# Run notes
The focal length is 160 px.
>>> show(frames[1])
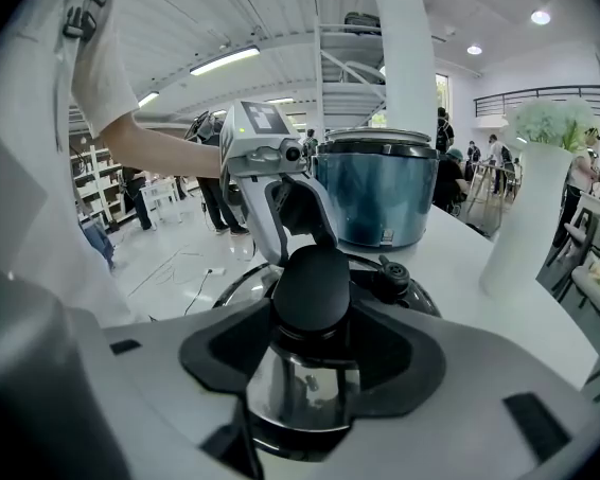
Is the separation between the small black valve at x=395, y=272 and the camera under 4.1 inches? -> No
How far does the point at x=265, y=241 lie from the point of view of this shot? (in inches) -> Close to 5.5 inches.
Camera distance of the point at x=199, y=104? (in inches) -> Maybe 130.5 inches.
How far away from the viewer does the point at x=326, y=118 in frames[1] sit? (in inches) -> Somewhere near 69.0 inches.
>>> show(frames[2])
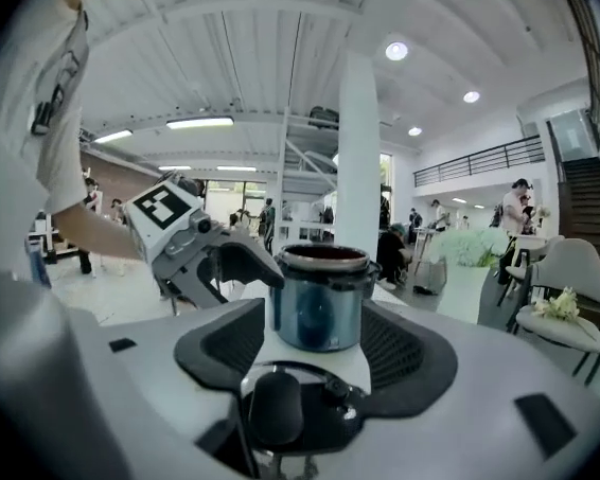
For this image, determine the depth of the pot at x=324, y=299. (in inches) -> 11.0 inches.
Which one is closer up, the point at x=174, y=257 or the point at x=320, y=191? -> Looks like the point at x=174, y=257.
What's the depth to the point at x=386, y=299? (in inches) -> That's 22.3 inches.
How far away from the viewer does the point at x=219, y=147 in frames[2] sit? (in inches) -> Roughly 141.7 inches.
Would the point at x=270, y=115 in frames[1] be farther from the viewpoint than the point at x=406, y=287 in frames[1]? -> Yes
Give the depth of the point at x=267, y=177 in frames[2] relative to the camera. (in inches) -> Looks like 199.8 inches.
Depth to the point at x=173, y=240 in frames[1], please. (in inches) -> Close to 84.6 inches.
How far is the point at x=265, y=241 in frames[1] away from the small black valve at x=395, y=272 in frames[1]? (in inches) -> Straight line: 4.7 inches.
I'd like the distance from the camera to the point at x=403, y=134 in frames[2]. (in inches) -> 189.3 inches, roughly.
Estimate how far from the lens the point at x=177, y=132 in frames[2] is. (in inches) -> Approximately 105.3 inches.
